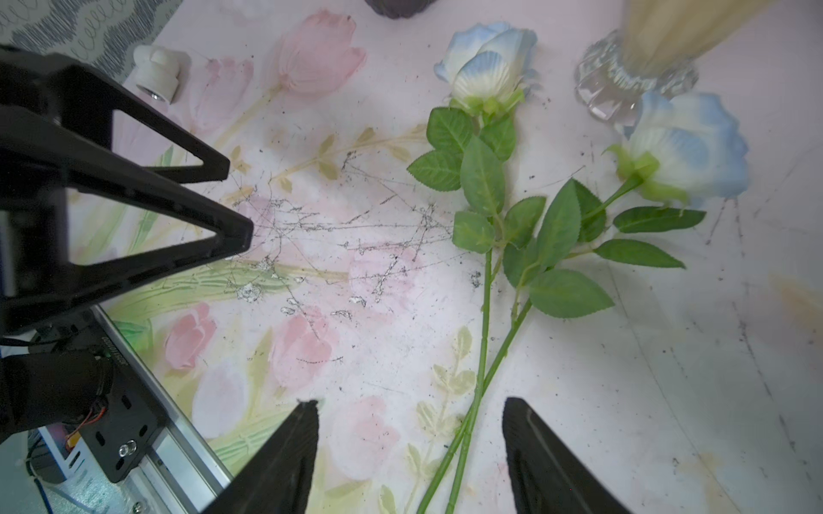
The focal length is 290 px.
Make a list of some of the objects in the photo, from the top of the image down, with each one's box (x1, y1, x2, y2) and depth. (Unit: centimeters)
clear glass vase: [575, 0, 771, 125]; 19.3 cm
blue white artificial rose: [434, 22, 537, 114]; 23.0 cm
white plastic fitting: [133, 45, 180, 104]; 34.6 cm
blue white artificial rose: [624, 93, 749, 205]; 18.9 cm

